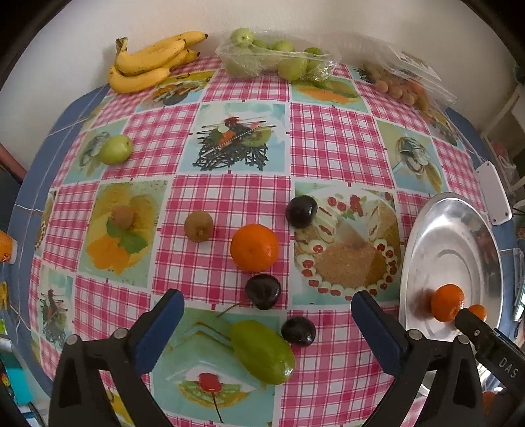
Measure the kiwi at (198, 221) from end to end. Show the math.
Actual size: about 2.6 cm
Edges: (198, 210), (198, 242)
Apparent size = 242 - 210 = 32 px
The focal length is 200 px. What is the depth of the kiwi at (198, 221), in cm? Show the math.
Depth = focal length * actual size / apparent size = 200 * 2.6 / 32 = 16.2 cm
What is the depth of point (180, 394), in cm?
12.5
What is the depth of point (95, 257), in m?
0.165
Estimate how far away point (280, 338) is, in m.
0.129
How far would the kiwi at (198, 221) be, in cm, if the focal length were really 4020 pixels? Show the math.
Depth = focal length * actual size / apparent size = 4020 * 2.6 / 32 = 326.6 cm
